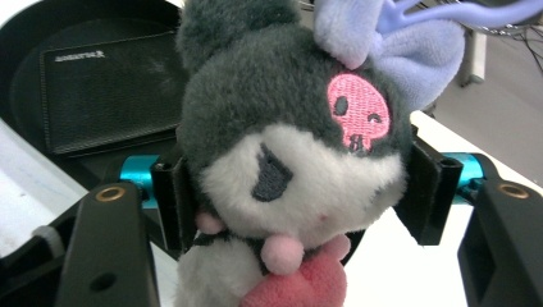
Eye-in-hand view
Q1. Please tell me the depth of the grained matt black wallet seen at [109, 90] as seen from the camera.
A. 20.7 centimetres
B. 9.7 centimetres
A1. A

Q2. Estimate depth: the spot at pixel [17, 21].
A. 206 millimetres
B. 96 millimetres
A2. A

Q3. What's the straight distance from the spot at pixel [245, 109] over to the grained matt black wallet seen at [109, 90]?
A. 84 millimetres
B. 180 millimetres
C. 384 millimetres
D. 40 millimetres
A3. B

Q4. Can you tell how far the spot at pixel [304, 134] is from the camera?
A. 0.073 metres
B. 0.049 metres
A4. A

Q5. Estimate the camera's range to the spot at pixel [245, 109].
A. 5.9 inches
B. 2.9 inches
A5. B

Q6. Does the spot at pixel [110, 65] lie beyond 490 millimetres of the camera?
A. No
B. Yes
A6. A

